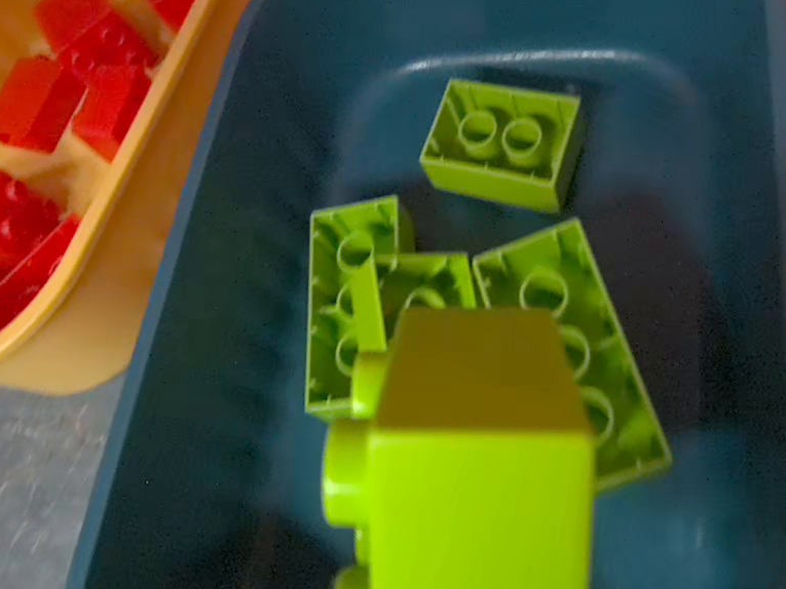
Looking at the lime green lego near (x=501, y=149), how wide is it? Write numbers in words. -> Five centimetres
